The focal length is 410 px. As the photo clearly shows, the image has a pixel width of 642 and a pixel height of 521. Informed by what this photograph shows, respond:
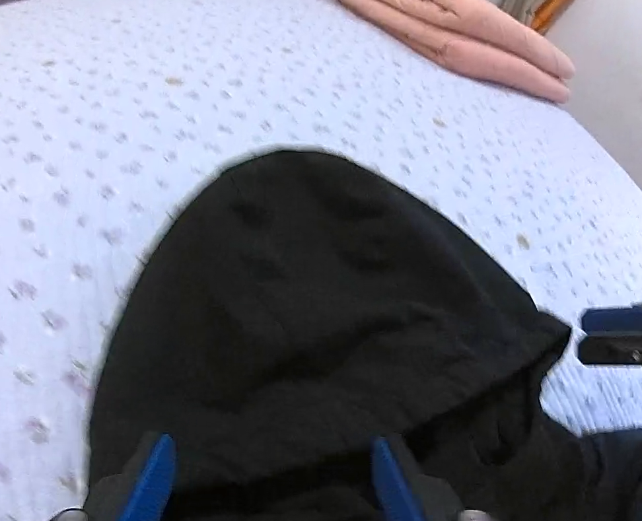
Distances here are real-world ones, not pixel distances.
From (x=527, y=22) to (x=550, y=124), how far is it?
1.258m

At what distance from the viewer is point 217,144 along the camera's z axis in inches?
14.27

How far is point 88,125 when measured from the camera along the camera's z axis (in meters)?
0.340

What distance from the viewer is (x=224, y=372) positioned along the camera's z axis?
0.174 m

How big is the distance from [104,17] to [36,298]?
658mm

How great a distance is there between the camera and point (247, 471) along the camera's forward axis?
0.152 meters

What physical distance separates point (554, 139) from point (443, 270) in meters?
0.741

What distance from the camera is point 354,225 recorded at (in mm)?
268

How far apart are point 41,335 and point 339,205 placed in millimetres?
203

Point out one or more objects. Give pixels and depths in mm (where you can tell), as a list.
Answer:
- folded pink quilt [451,23]: 787 mm
- black hooded garment [324,304]

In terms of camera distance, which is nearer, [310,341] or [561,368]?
[310,341]

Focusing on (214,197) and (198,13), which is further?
(198,13)

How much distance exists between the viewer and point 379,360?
0.719 feet

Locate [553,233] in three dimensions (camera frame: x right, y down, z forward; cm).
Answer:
(30.1, -4.6, 47.0)

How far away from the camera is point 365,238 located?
0.267 metres

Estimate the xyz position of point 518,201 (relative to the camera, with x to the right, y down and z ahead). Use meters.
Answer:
(0.257, -0.085, 0.487)

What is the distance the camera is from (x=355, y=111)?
19.50 inches

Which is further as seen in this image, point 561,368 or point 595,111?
point 595,111
